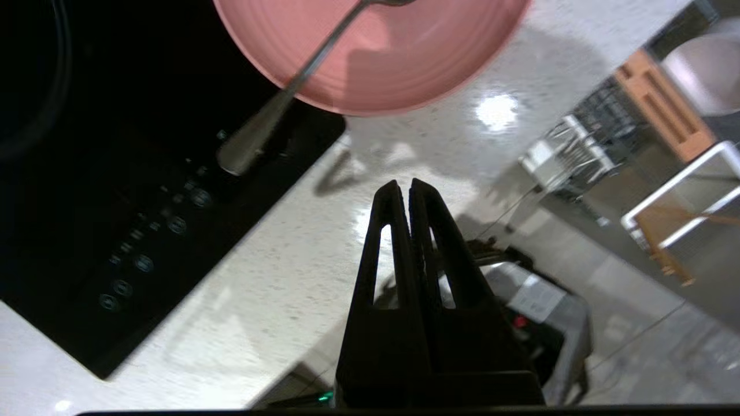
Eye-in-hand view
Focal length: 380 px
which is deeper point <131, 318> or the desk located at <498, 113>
Point <131, 318>
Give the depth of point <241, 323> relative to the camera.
About 304 mm
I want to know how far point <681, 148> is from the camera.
About 515 mm
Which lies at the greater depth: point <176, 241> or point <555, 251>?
Point <555, 251>
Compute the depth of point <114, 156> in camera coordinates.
About 268 mm
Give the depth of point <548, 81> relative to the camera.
About 235 mm
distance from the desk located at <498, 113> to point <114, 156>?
About 273 mm
